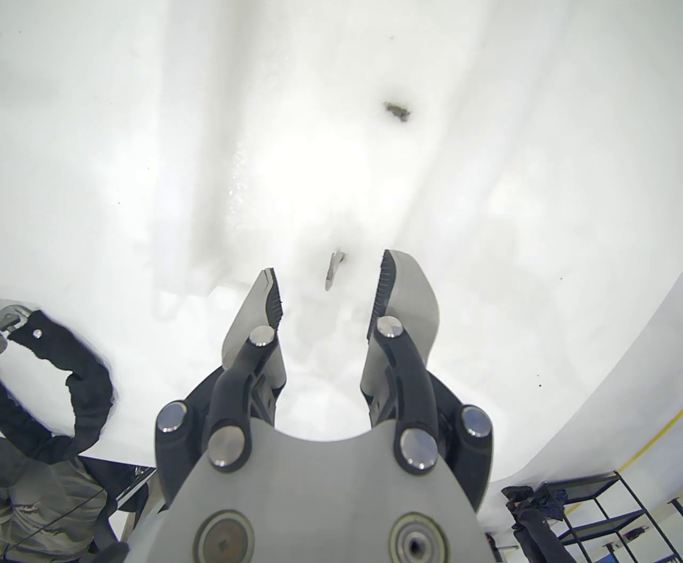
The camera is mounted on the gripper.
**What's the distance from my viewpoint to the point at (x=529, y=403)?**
0.280 m.

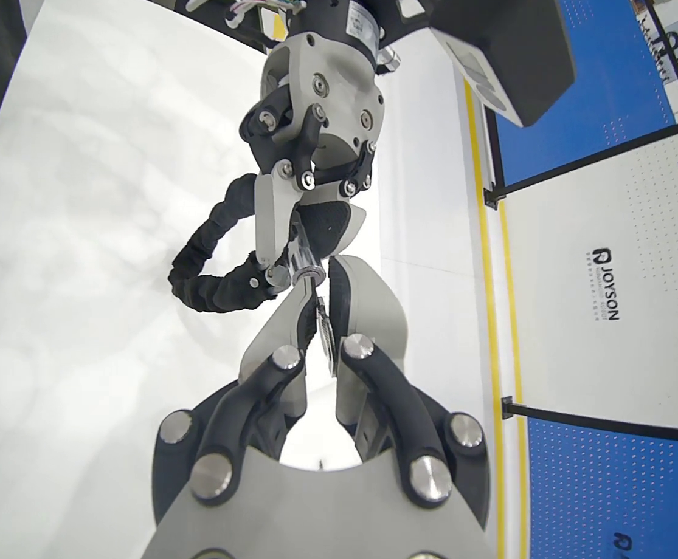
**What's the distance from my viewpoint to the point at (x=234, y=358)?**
0.413 m.

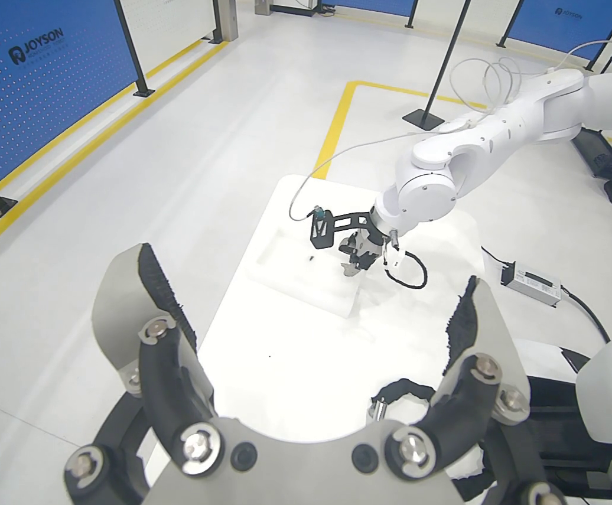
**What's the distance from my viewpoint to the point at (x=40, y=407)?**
0.967 m.

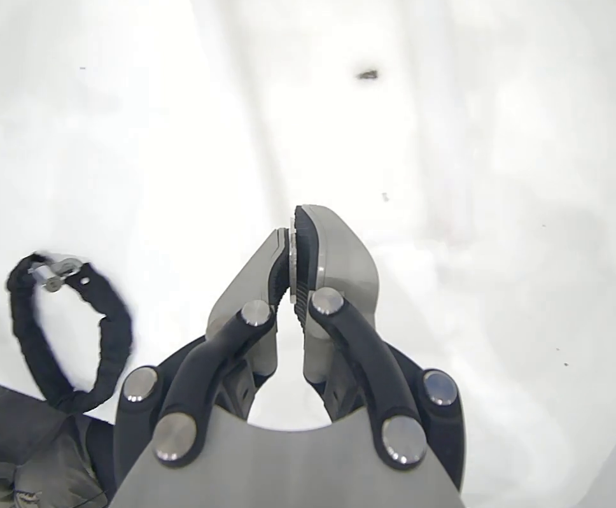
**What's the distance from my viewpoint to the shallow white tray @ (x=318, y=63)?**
0.219 m.

